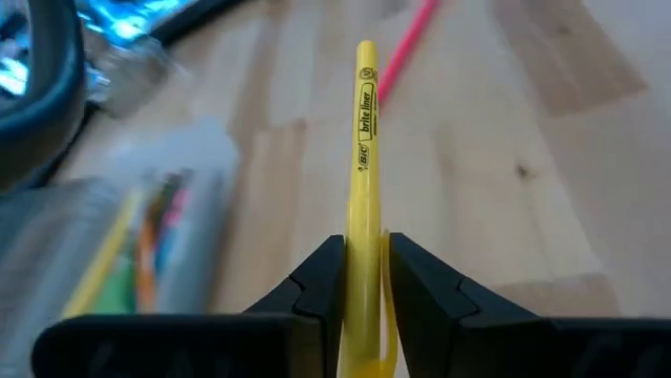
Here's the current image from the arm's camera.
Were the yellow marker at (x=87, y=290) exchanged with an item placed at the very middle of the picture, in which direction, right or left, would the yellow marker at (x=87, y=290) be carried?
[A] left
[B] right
B
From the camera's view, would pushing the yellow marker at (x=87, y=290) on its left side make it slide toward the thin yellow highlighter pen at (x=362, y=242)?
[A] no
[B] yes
B
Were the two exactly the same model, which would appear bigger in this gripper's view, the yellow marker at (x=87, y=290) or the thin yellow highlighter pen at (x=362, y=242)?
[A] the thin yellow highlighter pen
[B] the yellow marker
A
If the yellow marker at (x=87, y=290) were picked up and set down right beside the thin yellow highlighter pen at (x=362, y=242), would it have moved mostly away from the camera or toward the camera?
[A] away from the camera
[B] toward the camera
B
